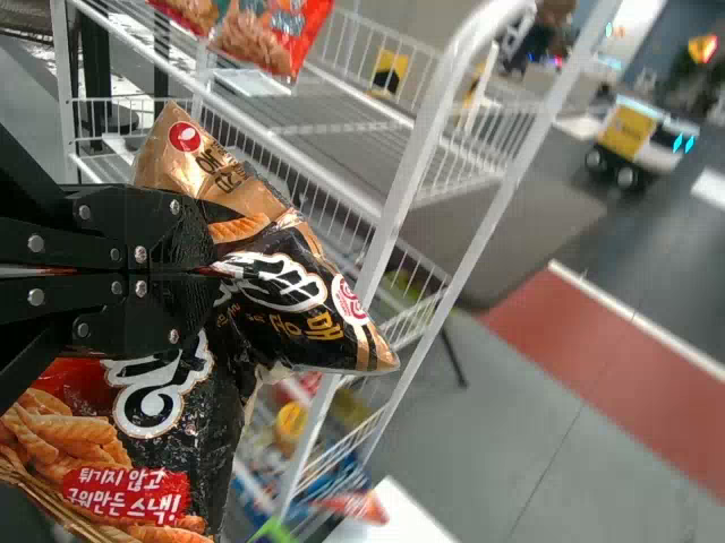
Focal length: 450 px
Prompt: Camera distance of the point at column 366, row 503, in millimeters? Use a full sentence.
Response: The z-distance from the camera to the point at column 366, row 503 is 846mm.

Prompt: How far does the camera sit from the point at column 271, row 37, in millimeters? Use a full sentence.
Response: From the lens, the point at column 271, row 37 is about 630mm away.

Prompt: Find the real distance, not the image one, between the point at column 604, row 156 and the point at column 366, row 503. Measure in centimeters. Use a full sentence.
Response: The point at column 366, row 503 lies at a distance from the point at column 604, row 156 of about 424.8cm.

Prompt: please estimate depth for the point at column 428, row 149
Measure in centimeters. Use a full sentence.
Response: The estimated depth of the point at column 428, row 149 from the camera is 33.9cm.

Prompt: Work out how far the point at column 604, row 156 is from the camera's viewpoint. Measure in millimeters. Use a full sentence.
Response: The point at column 604, row 156 appears at a camera distance of 4145mm.

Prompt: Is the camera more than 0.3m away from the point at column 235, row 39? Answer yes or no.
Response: Yes

